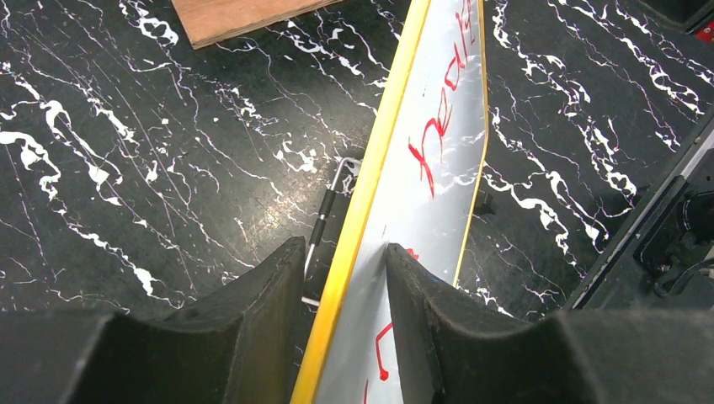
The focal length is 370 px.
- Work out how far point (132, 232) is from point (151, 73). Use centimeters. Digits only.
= 16.1
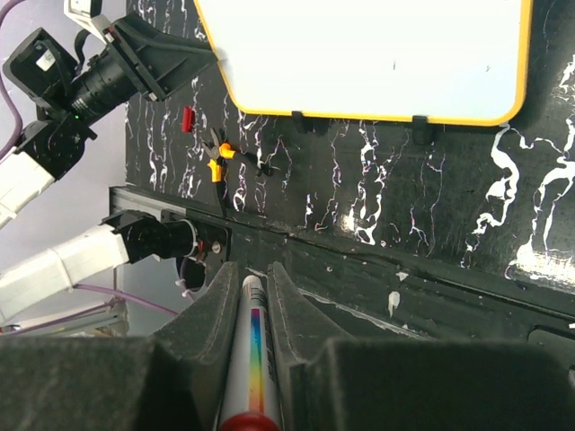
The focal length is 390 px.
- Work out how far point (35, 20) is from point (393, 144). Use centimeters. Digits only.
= 71.2
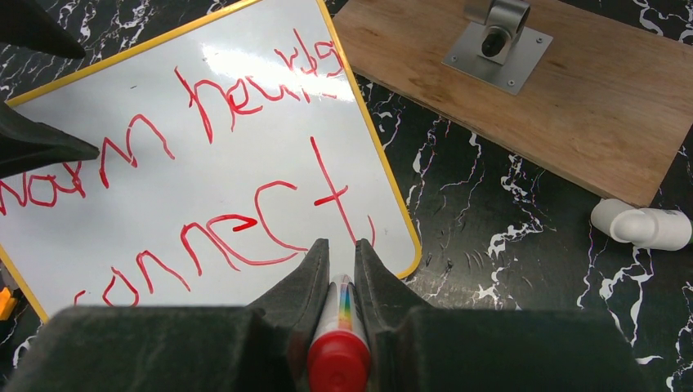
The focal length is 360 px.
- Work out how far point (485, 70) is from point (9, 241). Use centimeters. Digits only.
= 51.8
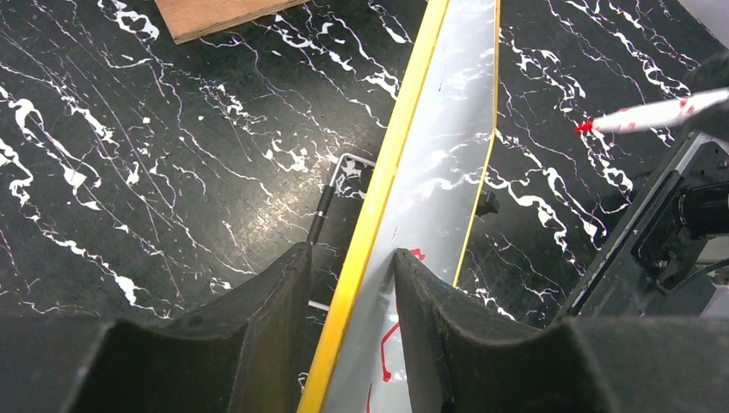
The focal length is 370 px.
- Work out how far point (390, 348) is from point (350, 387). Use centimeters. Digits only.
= 3.6
